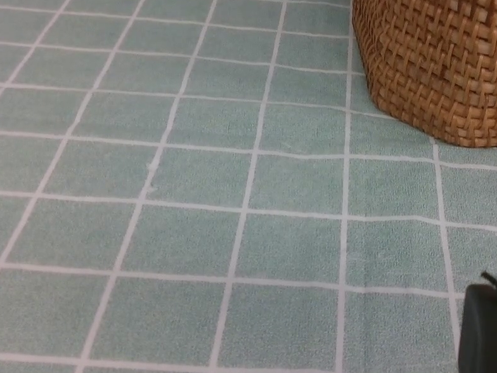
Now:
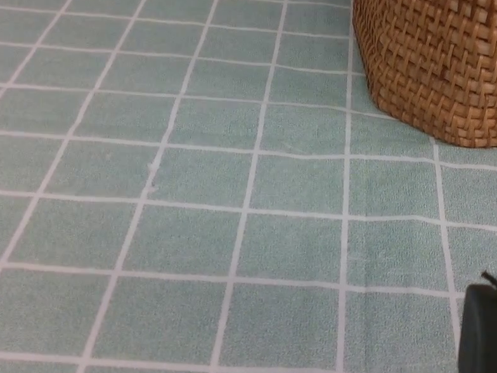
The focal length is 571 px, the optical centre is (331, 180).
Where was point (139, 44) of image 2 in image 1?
[138, 44]
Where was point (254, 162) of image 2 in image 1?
[253, 161]
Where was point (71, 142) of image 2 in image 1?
[70, 142]
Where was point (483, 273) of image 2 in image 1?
[483, 273]
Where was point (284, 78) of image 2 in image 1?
[283, 78]
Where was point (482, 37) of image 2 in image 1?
[482, 36]
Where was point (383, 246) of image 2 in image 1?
[383, 246]
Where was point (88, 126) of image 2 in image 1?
[87, 126]
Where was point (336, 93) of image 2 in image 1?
[336, 93]
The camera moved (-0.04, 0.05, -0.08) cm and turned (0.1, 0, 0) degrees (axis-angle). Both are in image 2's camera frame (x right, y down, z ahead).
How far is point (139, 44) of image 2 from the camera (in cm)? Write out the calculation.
Match in image 1: (138, 44)
Lens distortion: small
Corrected for the turn = (138, 44) rotated by (-0.1, 0, 0) degrees = (138, 45)
Parallax in x = 138 - 139 = -1 px, too small to triangulate
Estimated depth ≈ 35.9 cm
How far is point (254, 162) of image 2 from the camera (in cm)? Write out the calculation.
Match in image 1: (253, 161)
Lens distortion: small
Corrected for the turn = (253, 161) rotated by (-0.1, 0, 0) degrees = (253, 162)
Parallax in x = 253 - 254 = -1 px, too small to triangulate
Estimated depth ≈ 29.3 cm
